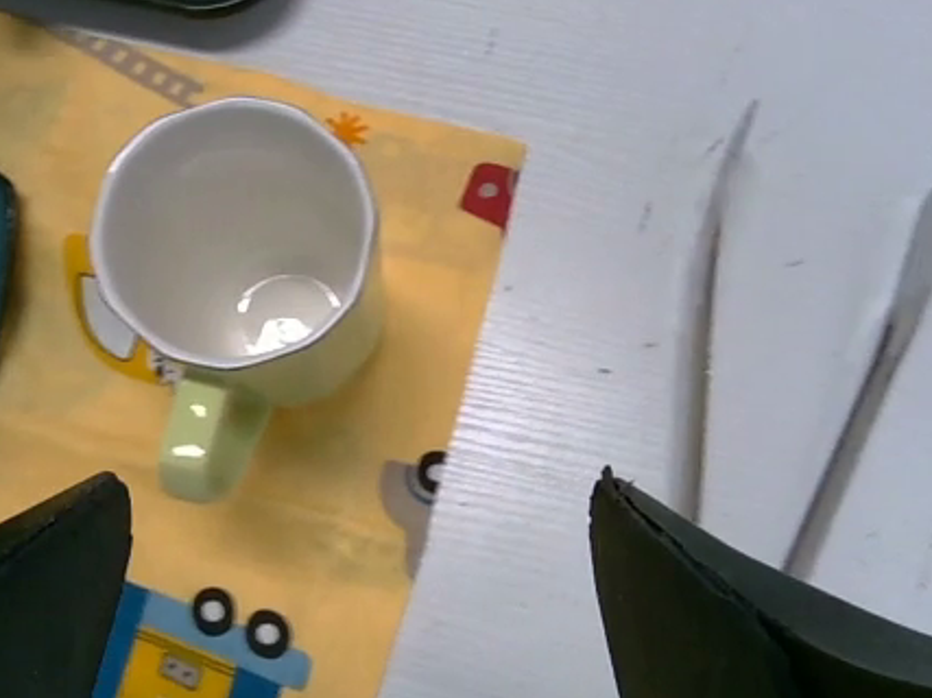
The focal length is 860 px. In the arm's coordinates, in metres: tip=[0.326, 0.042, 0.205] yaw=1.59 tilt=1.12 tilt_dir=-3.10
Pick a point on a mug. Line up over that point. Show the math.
Mug: pixel (236, 223)
Spot straight below the gripper: (394, 554)
Offset right in the image ≈ -0.053 m
Offset up in the image ≈ 0.108 m
Image right, in the arm's axes = (cos(yaw), sin(yaw)) = (cos(1.59), sin(1.59)) = (-0.019, 1.000)
Image up, in the arm's axes = (-sin(yaw), cos(yaw)) = (-1.000, -0.019)
Move = offset right * image right + offset up * image up = -0.053 * (-0.019, 1.000) + 0.108 * (-1.000, -0.019) = (-0.107, -0.055) m
Target = tip + move = (0.326, 0.042) + (-0.107, -0.055) = (0.219, -0.013) m
Length of the move = sqrt((-0.107)^2 + (-0.055)^2) = 0.120 m
Lined up already (within 0.02 m)? 0.120 >= 0.02, so no
